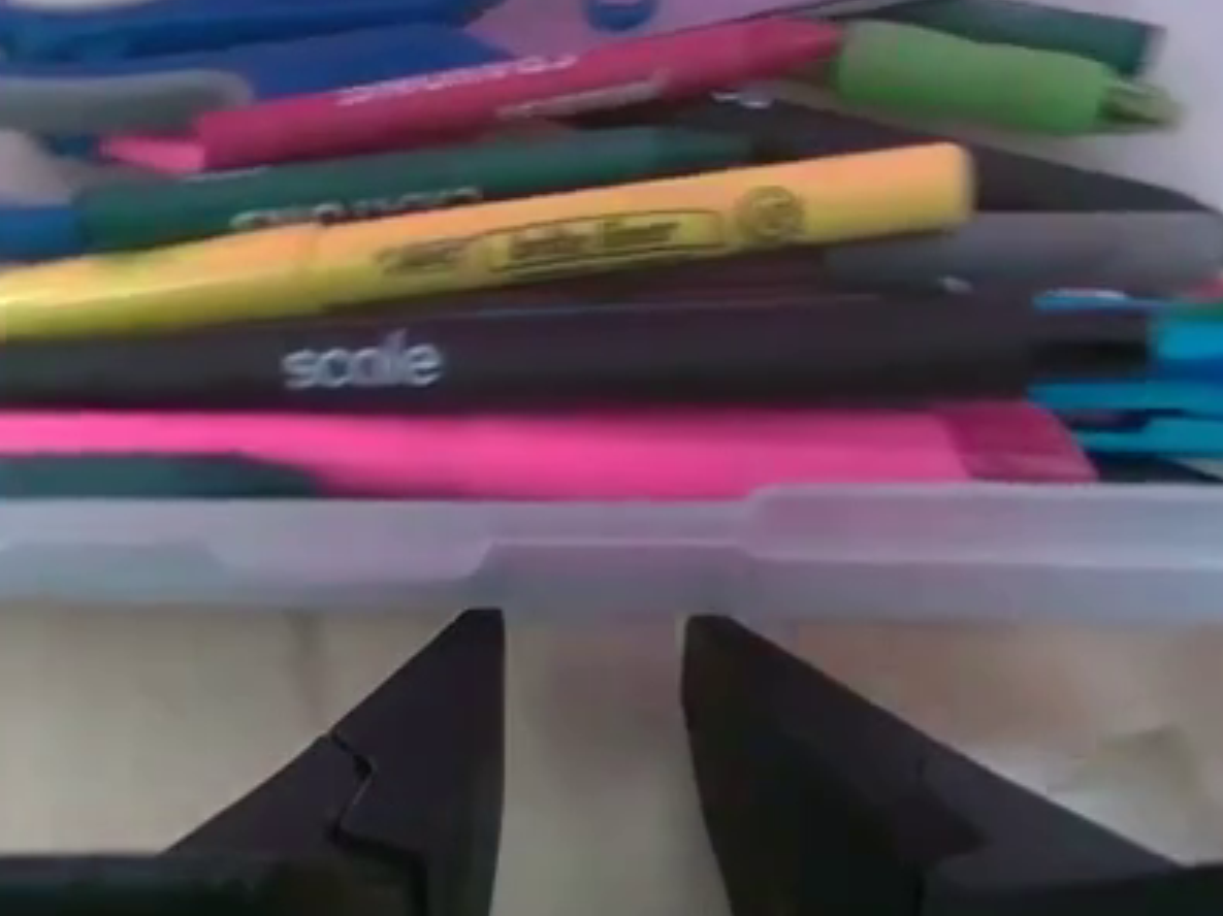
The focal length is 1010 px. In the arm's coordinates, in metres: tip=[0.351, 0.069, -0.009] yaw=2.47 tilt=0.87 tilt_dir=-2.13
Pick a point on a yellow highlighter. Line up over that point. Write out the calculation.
Yellow highlighter: pixel (438, 249)
Going straight down, the gripper lands at: (603, 671)
Offset right in the image ≈ -0.015 m
Offset up in the image ≈ 0.039 m
Image right, in the arm's axes = (cos(yaw), sin(yaw)) = (cos(2.47), sin(2.47)) = (-0.783, 0.622)
Image up, in the arm's axes = (-sin(yaw), cos(yaw)) = (-0.622, -0.783)
Move = offset right × image right + offset up × image up = -0.015 × (-0.783, 0.622) + 0.039 × (-0.622, -0.783) = (-0.013, -0.040) m
Target = tip + move = (0.351, 0.069) + (-0.013, -0.040) = (0.338, 0.029) m
Length of the move = √((-0.013)² + (-0.040)²) = 0.042 m
Already lined up (within 0.02 m)? 0.042 ≥ 0.02, so no
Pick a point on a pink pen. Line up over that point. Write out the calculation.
Pink pen: pixel (475, 447)
Going straight down, the gripper lands at: (603, 671)
Offset right in the image ≈ -0.012 m
Offset up in the image ≈ 0.018 m
Image right, in the arm's axes = (cos(yaw), sin(yaw)) = (cos(2.47), sin(2.47)) = (-0.783, 0.622)
Image up, in the arm's axes = (-sin(yaw), cos(yaw)) = (-0.622, -0.783)
Move = offset right × image right + offset up × image up = -0.012 × (-0.783, 0.622) + 0.018 × (-0.622, -0.783) = (-0.002, -0.022) m
Target = tip + move = (0.351, 0.069) + (-0.002, -0.022) = (0.349, 0.047) m
Length of the move = √((-0.002)² + (-0.022)²) = 0.022 m
Already lined up (within 0.02 m)? 0.022 ≥ 0.02, so no
